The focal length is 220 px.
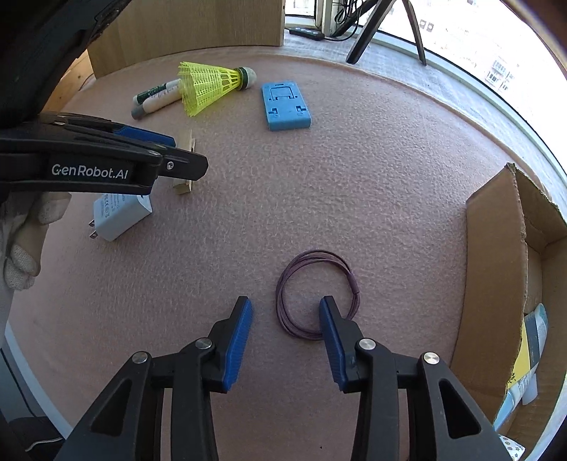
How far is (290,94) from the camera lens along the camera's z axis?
175 millimetres

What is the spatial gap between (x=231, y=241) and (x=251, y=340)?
0.063m

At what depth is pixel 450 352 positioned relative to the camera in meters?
0.110

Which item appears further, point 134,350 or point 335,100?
point 335,100

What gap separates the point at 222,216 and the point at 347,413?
0.507ft

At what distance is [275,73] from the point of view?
0.199 m

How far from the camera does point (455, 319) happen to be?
4.60 inches

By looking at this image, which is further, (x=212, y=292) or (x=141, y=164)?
(x=212, y=292)

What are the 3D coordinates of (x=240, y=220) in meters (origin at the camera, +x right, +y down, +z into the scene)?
(-0.029, -0.017, 0.142)

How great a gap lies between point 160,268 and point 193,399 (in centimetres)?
10.7

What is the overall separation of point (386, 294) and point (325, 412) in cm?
8.4

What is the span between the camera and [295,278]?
0.427 ft

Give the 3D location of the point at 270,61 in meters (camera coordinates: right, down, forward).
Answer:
(-0.018, -0.242, 0.211)

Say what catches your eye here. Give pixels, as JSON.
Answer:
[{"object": "cardboard box", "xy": [496, 283]}]

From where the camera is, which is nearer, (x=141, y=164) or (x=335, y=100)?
(x=141, y=164)

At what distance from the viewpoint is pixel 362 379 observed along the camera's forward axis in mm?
62

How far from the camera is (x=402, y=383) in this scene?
62 millimetres

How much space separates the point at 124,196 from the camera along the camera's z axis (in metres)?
0.126
